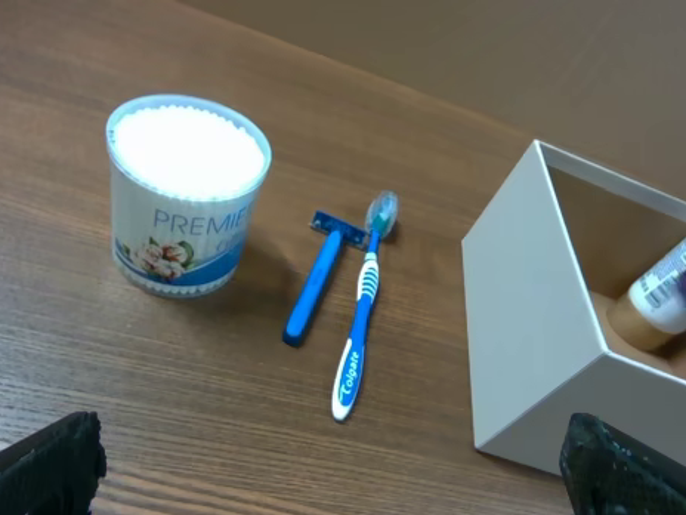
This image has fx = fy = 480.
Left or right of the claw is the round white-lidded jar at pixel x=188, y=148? Going by the photo, left.
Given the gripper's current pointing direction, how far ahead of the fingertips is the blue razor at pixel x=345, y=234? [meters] 0.253 m.
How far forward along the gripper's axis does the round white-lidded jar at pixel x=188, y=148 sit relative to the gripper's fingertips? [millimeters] About 171 mm.
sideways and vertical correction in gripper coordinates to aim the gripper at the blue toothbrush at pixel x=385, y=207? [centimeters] Go 3.8 cm right and 4.7 cm down.
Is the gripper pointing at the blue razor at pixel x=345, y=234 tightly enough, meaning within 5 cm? no
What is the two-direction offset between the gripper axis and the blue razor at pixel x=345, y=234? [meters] You'd move 0.007 m right and 0.060 m down.
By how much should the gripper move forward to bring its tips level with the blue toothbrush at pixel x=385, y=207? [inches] Roughly 10.8 in ahead of the tips.
